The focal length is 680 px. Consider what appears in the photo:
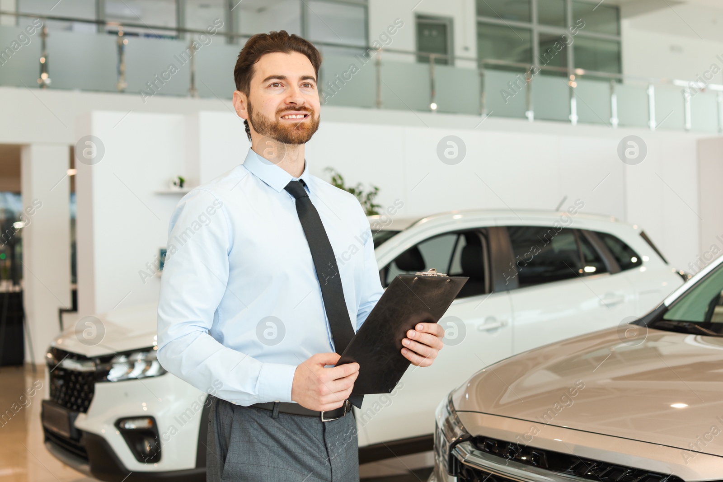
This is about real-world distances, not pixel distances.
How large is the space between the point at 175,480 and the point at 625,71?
1241 cm

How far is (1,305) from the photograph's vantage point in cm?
731

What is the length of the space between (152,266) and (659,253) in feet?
12.5

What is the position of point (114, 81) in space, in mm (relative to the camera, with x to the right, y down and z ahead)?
(-2479, -1599, 6801)

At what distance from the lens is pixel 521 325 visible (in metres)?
3.12

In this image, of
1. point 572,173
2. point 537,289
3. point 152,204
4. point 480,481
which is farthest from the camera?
point 572,173

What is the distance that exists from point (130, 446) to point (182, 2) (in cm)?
854

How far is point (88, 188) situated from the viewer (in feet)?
18.1

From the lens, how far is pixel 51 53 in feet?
21.9

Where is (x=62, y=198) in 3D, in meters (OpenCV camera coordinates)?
(-3.16, -0.45, 7.16)

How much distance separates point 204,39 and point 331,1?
3772 mm

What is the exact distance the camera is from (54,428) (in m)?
2.95

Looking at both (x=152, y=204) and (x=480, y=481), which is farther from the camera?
(x=152, y=204)

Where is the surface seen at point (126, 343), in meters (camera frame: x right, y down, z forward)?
(-0.96, 0.42, 2.78)

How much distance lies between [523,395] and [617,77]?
32.1 feet

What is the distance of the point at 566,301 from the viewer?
10.7 feet

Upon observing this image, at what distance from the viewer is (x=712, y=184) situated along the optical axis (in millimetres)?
8328

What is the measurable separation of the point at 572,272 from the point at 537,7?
1009 centimetres

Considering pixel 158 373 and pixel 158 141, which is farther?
pixel 158 141

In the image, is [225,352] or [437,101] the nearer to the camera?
[225,352]

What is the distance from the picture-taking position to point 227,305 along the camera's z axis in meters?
1.28

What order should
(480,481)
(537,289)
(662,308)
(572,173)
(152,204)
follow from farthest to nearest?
(572,173) → (152,204) → (537,289) → (662,308) → (480,481)

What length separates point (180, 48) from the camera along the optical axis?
7.05 metres
